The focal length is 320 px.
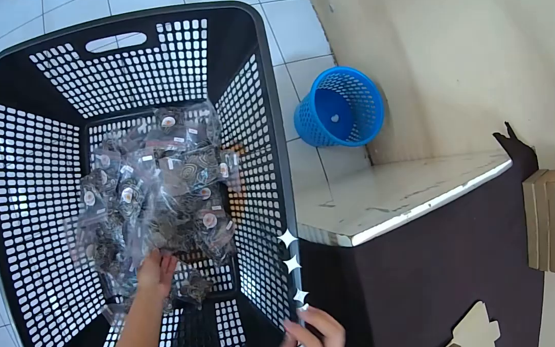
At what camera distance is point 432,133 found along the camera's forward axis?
0.909 m

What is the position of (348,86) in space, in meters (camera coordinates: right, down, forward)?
(0.250, -0.308, 1.064)

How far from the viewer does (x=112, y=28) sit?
38.0 centimetres

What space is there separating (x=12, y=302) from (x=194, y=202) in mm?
397

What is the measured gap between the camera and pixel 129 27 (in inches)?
15.26

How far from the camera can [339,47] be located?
122.0cm

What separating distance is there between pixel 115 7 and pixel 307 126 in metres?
0.946

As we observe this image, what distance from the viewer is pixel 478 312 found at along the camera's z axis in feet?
1.570

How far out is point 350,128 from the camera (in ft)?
3.984

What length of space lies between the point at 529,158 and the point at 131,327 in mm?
823

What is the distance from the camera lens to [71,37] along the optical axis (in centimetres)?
36.0

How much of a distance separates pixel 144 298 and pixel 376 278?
0.336m

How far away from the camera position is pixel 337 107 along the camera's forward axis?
4.128 feet

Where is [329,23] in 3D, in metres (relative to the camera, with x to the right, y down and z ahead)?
(0.223, -0.633, 1.211)

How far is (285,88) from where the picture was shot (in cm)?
124.9

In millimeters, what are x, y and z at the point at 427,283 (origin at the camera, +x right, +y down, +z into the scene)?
(243, 171, 441)
